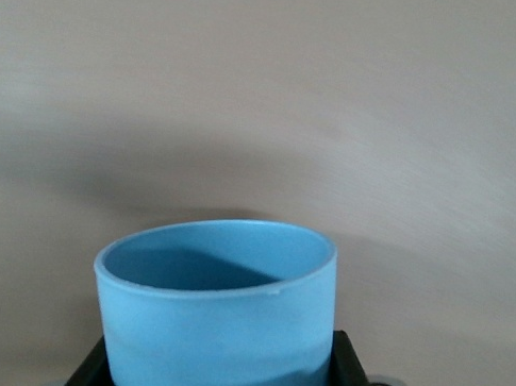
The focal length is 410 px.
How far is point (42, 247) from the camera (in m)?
0.204
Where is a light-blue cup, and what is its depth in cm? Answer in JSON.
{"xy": [218, 308], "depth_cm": 10.0}
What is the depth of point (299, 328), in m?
0.110
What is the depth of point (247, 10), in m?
0.193
